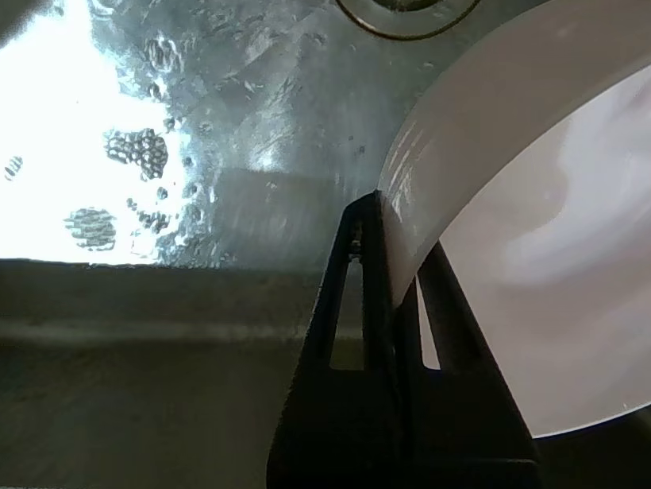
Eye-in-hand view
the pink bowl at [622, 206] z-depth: 18.0 cm
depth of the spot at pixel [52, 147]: 27.7 cm
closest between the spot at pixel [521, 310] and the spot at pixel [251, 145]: the spot at pixel [521, 310]
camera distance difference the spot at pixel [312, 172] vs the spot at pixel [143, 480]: 7.5 cm
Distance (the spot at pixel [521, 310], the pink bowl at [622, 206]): 5.1 cm
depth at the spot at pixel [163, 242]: 32.0 cm
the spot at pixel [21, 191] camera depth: 28.1 cm
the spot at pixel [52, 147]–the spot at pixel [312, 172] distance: 15.0 cm
